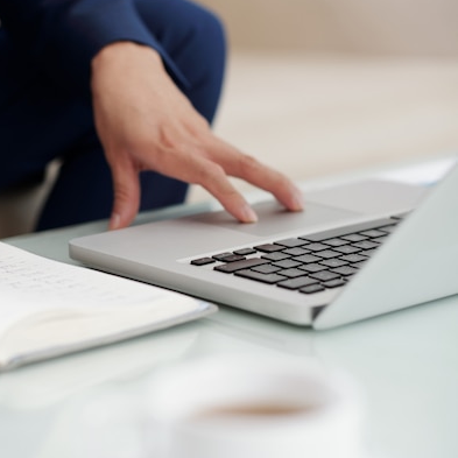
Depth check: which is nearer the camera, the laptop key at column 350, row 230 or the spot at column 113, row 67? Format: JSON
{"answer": "laptop key at column 350, row 230"}
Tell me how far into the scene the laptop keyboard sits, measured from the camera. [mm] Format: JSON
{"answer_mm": 983}
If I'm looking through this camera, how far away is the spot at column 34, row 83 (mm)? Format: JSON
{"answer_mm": 1526}
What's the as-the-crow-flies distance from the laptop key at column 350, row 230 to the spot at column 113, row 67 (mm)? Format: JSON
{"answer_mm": 301}
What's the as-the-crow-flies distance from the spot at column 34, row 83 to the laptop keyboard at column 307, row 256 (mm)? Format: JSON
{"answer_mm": 590}
